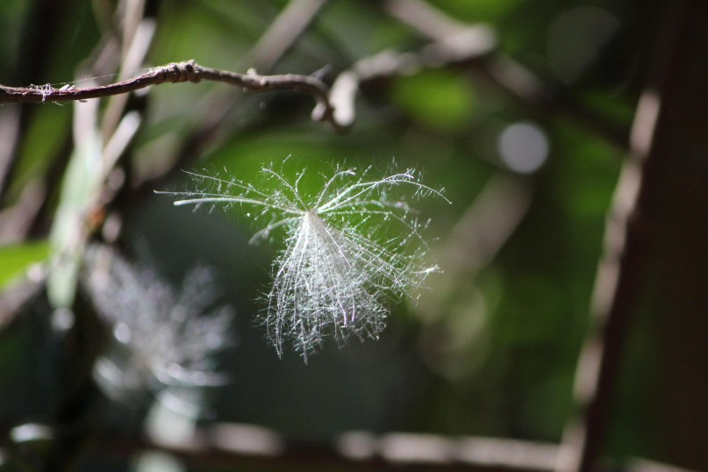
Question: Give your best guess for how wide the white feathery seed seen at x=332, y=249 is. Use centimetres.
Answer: 2.5

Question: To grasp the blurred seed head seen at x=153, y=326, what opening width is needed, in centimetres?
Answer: 2.1

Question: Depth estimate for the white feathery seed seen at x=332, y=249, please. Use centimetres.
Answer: 11.4

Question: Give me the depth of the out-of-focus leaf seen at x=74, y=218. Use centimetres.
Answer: 14.4

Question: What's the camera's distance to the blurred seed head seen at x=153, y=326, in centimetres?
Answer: 15.4

